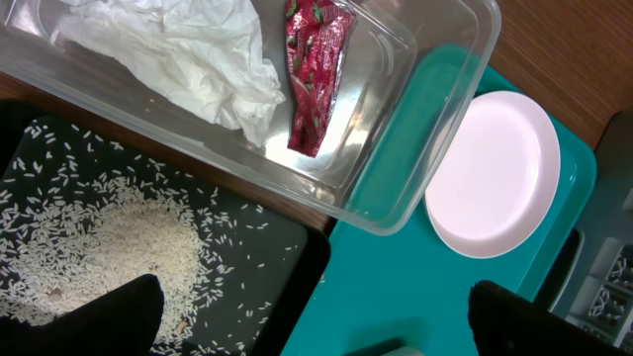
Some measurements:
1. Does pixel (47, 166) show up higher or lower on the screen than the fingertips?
higher
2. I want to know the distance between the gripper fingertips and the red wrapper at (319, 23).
22.5 centimeters
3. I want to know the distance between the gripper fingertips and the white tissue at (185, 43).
21.4 centimeters
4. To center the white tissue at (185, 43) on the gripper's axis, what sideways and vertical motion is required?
9.7 centimeters left and 5.9 centimeters up
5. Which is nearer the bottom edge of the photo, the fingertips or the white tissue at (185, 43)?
the fingertips
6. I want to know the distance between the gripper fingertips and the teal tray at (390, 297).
29.9 centimeters
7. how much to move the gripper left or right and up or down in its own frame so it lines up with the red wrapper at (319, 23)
0.1 centimeters right and 7.1 centimeters up
